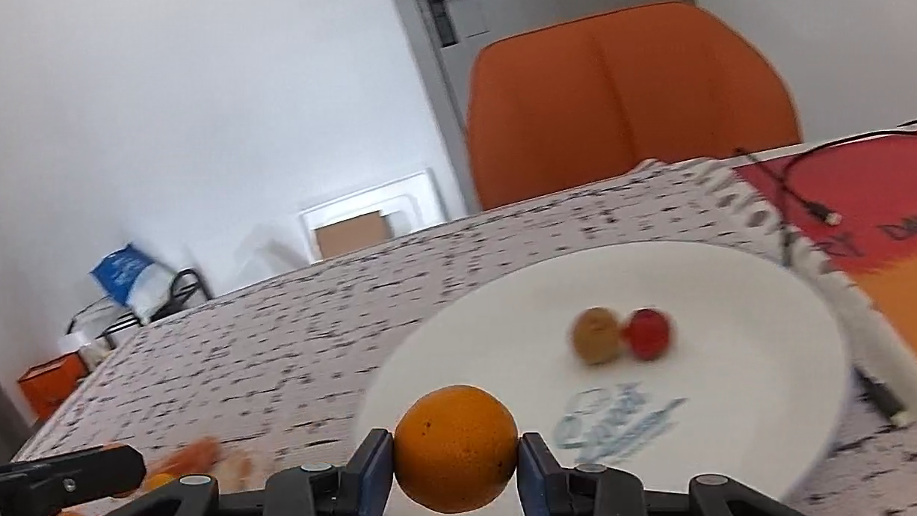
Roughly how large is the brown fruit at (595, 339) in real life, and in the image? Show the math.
Physical size: about 2.7 cm
Opposite edges: (592, 308), (599, 364)
Size in the image = sqrt((599 - 592)^2 + (364 - 308)^2) = 56 px
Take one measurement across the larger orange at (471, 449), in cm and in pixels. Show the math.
Physical size: about 2.8 cm
Opposite edges: (394, 449), (518, 449)
Size in the image = 518 - 394 = 124 px
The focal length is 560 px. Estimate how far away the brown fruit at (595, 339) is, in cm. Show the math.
Distance from the camera = focal length * physical size / size in the image = 560 * 2.7 / 56 = 27.0 cm
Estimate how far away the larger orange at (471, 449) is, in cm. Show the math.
Distance from the camera = focal length * physical size / size in the image = 560 * 2.8 / 124 = 12.6 cm
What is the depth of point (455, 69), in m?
1.573
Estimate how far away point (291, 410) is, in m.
0.327
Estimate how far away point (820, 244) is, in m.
0.306
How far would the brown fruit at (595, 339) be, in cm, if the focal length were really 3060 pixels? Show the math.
Distance from the camera = focal length * physical size / size in the image = 3060 * 2.7 / 56 = 147.5 cm
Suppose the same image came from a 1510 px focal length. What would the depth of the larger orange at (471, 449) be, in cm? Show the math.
Distance from the camera = focal length * physical size / size in the image = 1510 * 2.8 / 124 = 34.1 cm
